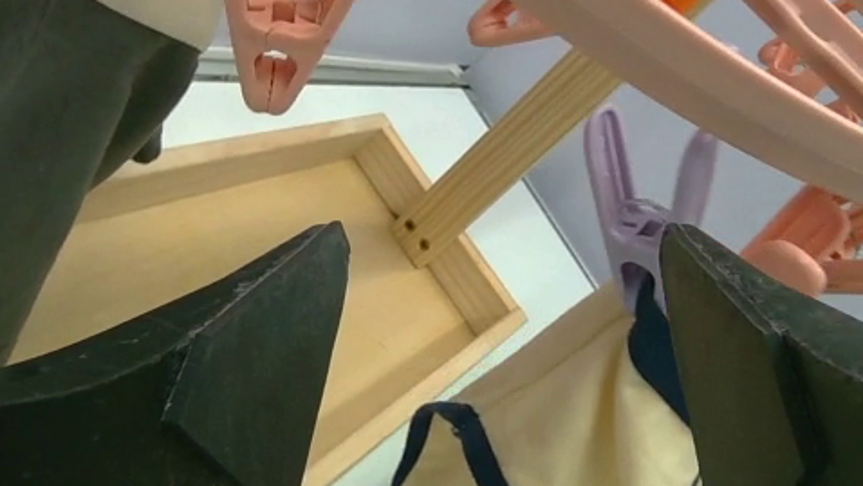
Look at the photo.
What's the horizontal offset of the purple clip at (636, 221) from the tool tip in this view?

Right 1.3 in

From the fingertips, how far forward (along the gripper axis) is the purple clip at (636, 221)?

About 0.6 in

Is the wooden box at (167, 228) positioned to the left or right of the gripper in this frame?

Left

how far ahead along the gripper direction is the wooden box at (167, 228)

About 7.3 in

